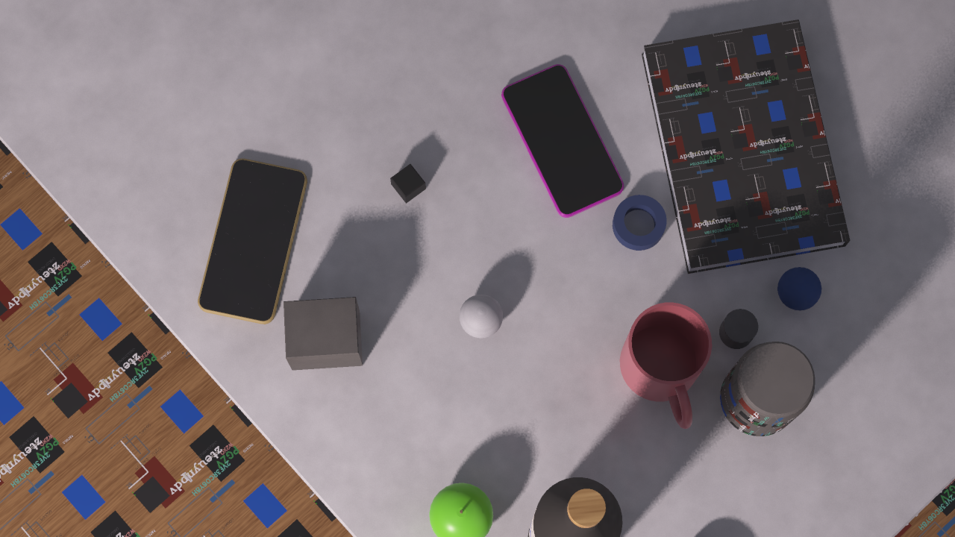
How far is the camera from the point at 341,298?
5.758ft

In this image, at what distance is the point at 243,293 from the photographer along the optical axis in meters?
1.81

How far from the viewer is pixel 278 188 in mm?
1840

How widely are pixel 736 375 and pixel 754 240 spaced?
6.64 inches

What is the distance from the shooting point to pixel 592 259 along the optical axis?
1.83 meters

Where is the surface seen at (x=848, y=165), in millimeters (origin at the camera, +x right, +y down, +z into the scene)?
(375, -104, 1858)

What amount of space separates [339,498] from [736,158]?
516 mm

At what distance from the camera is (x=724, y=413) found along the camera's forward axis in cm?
178.9

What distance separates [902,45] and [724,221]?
27.4 cm

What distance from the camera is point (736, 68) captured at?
1.85m

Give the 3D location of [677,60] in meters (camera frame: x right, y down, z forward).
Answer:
(0.201, -0.210, 1.855)

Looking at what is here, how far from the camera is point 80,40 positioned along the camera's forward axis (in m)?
1.88

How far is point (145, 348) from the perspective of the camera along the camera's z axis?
8.207 feet

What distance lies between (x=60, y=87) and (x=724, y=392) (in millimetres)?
735
